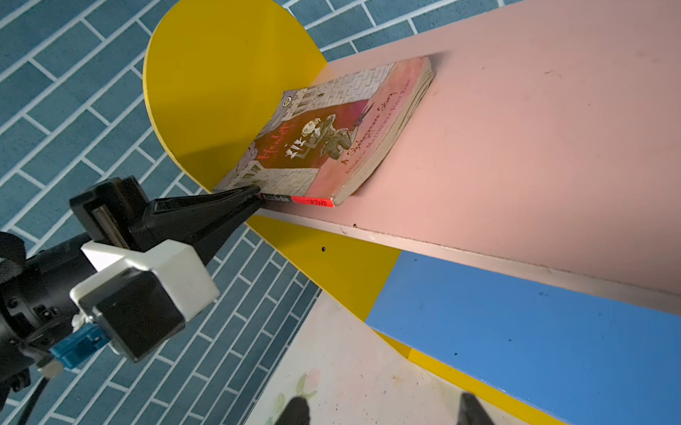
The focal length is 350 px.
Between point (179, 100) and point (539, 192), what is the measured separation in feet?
1.016

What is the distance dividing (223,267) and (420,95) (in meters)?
0.596

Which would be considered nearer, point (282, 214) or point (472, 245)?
point (472, 245)

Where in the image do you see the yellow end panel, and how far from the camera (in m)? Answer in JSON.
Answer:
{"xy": [214, 74], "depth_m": 0.347}

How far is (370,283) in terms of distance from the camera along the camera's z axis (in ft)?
1.686

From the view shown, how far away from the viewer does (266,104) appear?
380 millimetres

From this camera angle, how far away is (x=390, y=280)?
0.526 metres

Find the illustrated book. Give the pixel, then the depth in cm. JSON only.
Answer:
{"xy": [343, 123], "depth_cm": 27.3}

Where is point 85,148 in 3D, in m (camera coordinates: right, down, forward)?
(-0.395, -0.094, 0.587)

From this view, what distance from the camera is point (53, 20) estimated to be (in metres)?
0.552

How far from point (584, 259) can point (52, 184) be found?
2.248ft

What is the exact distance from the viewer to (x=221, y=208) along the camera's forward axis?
0.256 metres

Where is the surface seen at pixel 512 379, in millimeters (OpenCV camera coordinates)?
(178, 160, 349)

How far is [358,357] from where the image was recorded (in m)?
0.652

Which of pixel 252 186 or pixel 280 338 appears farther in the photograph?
pixel 280 338

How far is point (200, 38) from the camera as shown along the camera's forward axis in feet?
1.108

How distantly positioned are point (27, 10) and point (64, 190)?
0.238m

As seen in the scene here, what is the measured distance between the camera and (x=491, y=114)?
7.65 inches

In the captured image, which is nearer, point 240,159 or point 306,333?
point 240,159
